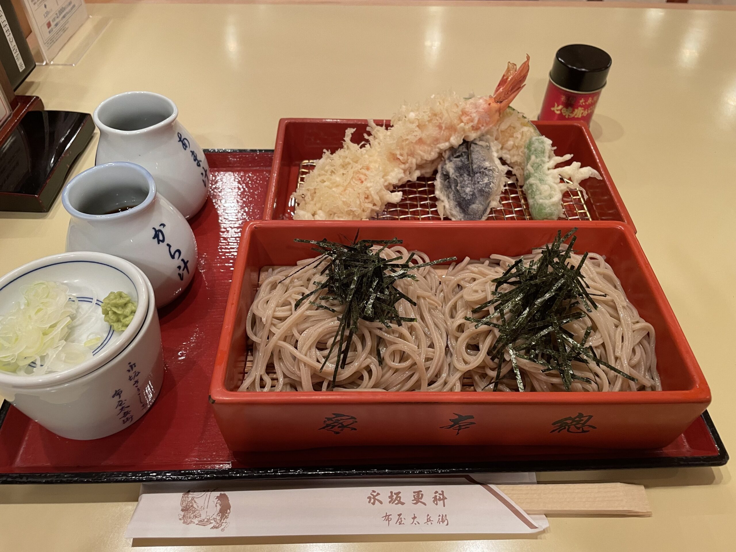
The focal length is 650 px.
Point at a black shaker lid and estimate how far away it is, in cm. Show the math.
Position in the image: (581, 67)
Endpoints: (550, 71), (610, 66)
Size in the image = √((610 − 550)² + (71 − 66)²) = 60 px
Physical size ≈ 4.2 cm
Depth = focal length × physical size ÷ size in the image = 650 × 4.2 ÷ 60 = 45.5 cm
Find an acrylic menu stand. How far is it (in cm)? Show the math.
Position in the image: (73, 43)
Endpoints: (36, 62), (110, 20)
Size in the image = √((110 − 36)² + (62 − 20)²) = 85 px
Physical size ≈ 7.9 cm
Depth = focal length × physical size ÷ size in the image = 650 × 7.9 ÷ 85 = 60.4 cm
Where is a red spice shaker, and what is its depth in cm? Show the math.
Position in the image: (575, 83)
Endpoints: (557, 120), (593, 46)
Size in the image = √((593 − 557)² + (120 − 46)²) = 82 px
Physical size ≈ 5.7 cm
Depth = focal length × physical size ÷ size in the image = 650 × 5.7 ÷ 82 = 45.2 cm
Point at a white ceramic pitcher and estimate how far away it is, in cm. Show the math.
Position in the image: (132, 225)
Endpoints: (74, 176), (191, 278)
Size in the image = √((191 − 74)² + (278 − 176)²) = 155 px
Physical size ≈ 7.9 cm
Depth = focal length × physical size ÷ size in the image = 650 × 7.9 ÷ 155 = 33.1 cm
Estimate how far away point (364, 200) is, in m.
0.410
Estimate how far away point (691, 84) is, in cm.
56.5
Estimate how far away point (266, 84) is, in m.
0.560
